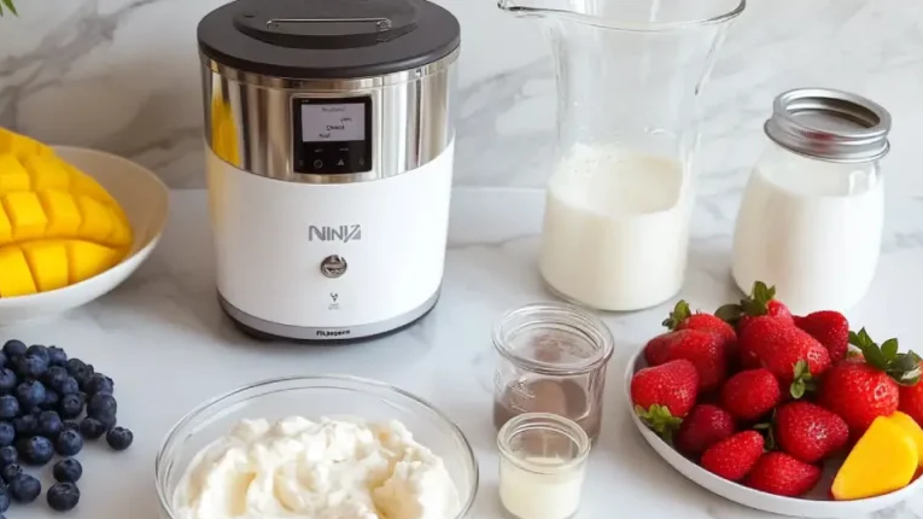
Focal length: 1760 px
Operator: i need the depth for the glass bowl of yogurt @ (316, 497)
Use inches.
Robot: It's roughly 38.7 inches from the lens.
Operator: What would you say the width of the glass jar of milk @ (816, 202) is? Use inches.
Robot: Somewhere near 3.6 inches.
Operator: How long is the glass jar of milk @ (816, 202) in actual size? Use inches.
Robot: Around 5.8 inches, longest side.
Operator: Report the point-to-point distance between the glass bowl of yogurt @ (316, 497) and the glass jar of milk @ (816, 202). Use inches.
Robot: Best guess: 15.9 inches.
